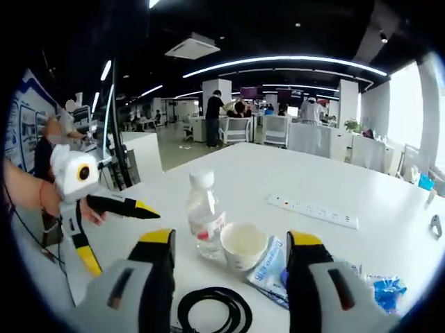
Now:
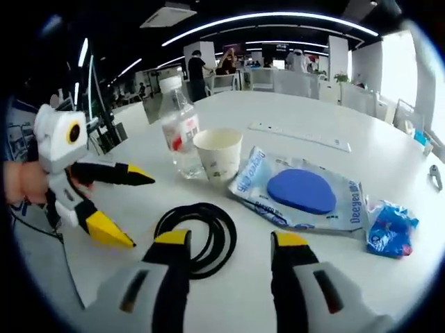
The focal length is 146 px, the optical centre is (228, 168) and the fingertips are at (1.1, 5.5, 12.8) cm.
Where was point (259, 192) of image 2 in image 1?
[274, 281]
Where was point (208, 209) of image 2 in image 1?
[226, 294]
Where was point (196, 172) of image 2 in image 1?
[215, 253]
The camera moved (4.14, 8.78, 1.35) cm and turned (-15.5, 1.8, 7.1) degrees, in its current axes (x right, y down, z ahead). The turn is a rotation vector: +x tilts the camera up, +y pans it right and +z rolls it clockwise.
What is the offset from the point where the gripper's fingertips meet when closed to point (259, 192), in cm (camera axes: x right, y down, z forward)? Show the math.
Match in image 1: (274, 281)
Lens distortion: too large to triangulate
Depth: about 21.2 cm
Right of the camera: about 4.6 cm
Down from the camera: about 3.6 cm
From the fingertips = (right, down, depth) - fingertips = (4.6, 3.6, 21.2) - (1.1, 5.5, 12.8) = (3.5, -1.9, 8.4) cm
Is that point where the fingertips would close? no
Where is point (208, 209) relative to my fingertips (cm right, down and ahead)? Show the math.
Match in image 1: (226, 294)
Lens distortion: too large to triangulate
Depth: about 19.8 cm
Right of the camera: about -2.9 cm
Down from the camera: about 5.8 cm
From the fingertips = (right, down, depth) - fingertips = (-2.9, 5.8, 19.8) - (1.1, 5.5, 12.8) = (-4.0, 0.3, 7.0) cm
Is that point where the fingertips would close? no
